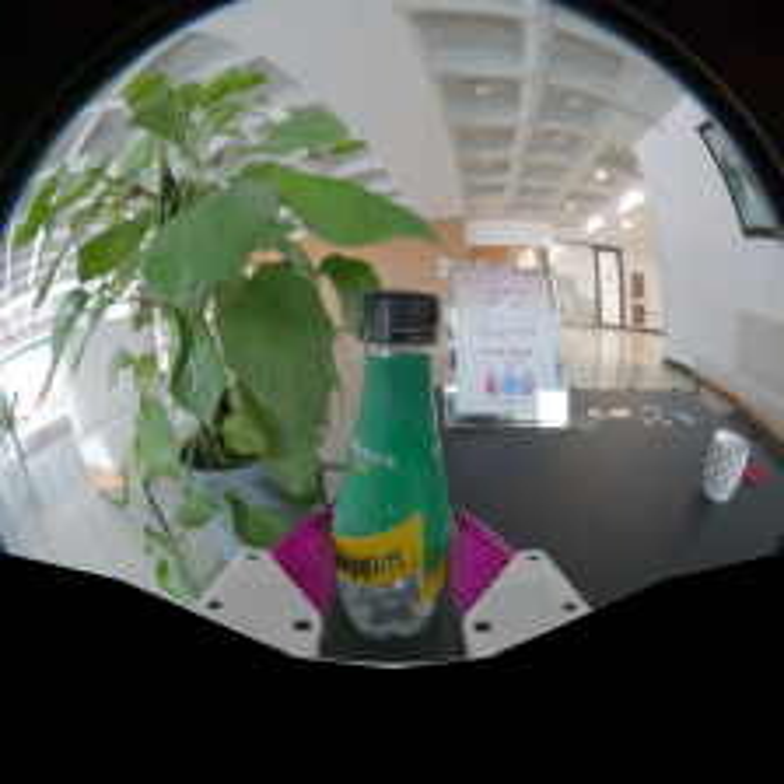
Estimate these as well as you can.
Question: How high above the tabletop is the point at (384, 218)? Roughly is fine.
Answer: About 14 inches

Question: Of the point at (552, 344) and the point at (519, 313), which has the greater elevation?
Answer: The point at (519, 313)

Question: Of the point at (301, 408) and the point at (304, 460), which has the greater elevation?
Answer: The point at (301, 408)

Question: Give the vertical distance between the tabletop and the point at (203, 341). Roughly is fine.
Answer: About 8 inches

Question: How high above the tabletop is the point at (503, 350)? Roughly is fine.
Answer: About 5 inches

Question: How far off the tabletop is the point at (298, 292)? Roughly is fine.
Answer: About 10 inches

